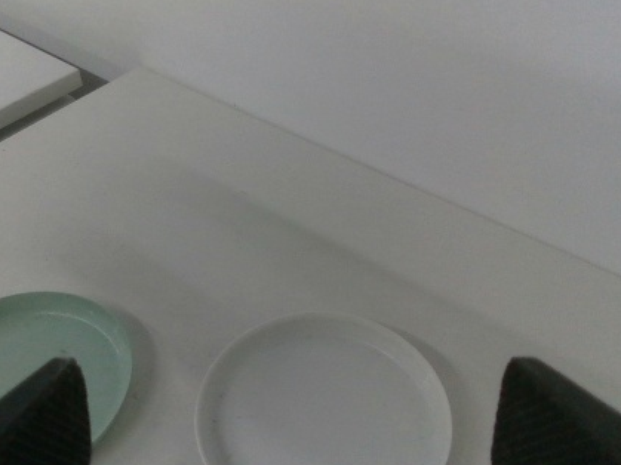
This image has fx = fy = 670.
1. if the hand moves 600 mm straight ahead, does it still fall short of the white bowl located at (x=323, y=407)
Options: No | Yes
No
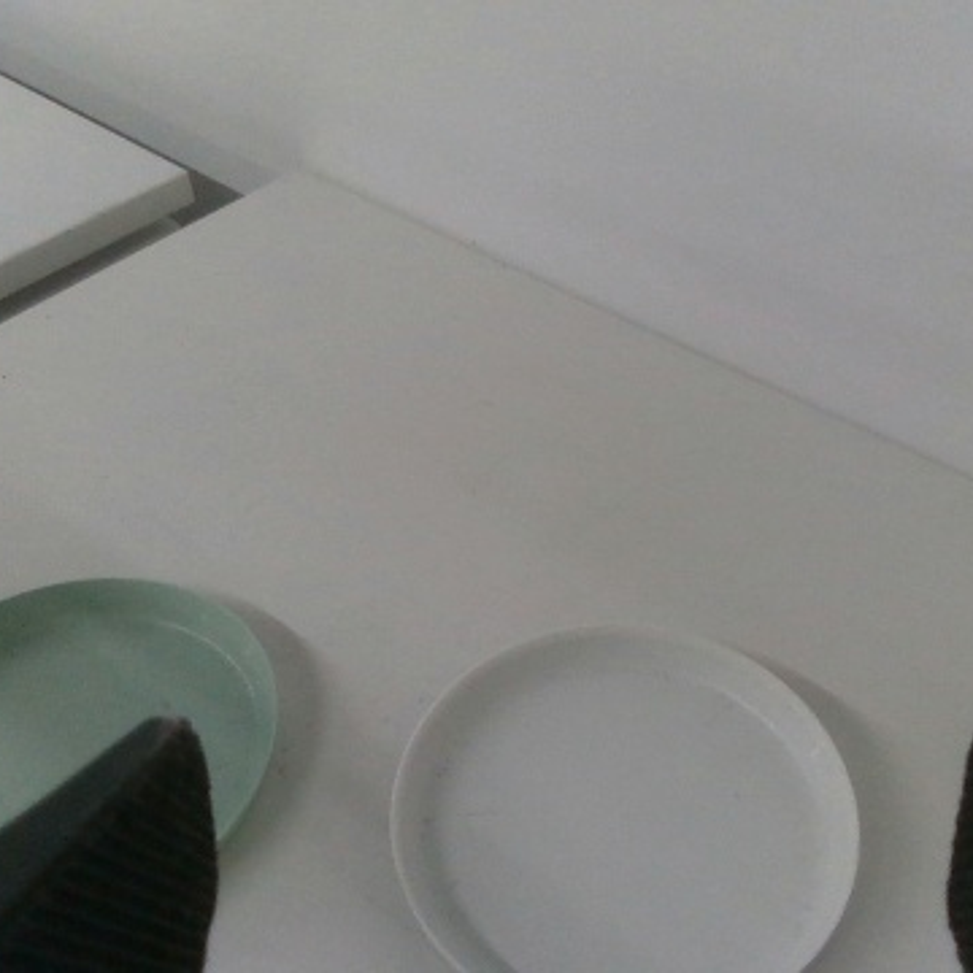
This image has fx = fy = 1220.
2. if the hand moves 200 mm straight ahead, does it still fall short of the white bowl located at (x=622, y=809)
Options: No | Yes
Yes
